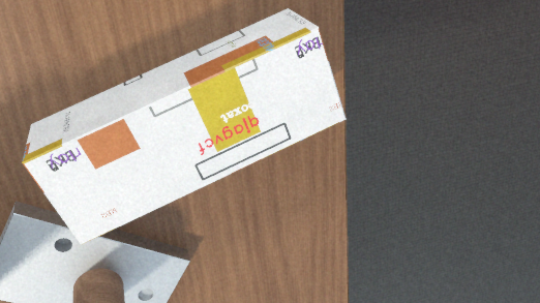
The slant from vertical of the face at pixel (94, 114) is 0 deg.
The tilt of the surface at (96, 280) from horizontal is 90 deg.
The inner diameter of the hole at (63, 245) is 1 centimetre.
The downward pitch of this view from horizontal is 58 deg.
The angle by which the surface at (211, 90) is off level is 0 deg.
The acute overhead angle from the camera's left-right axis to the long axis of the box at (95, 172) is 20 deg.
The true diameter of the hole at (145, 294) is 1 centimetre.
